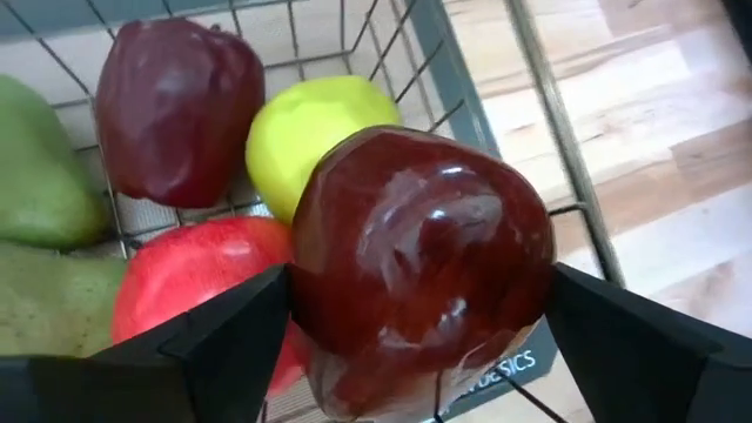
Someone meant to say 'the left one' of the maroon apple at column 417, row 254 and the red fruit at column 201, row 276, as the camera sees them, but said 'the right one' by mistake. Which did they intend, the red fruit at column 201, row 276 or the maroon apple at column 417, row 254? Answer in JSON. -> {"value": "the red fruit"}
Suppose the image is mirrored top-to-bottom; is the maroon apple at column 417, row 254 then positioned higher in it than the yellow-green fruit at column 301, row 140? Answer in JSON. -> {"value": "yes"}
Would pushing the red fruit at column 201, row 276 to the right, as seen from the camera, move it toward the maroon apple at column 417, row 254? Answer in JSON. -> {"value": "yes"}
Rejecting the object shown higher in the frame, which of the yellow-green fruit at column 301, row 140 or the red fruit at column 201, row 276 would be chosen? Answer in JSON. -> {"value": "the red fruit"}
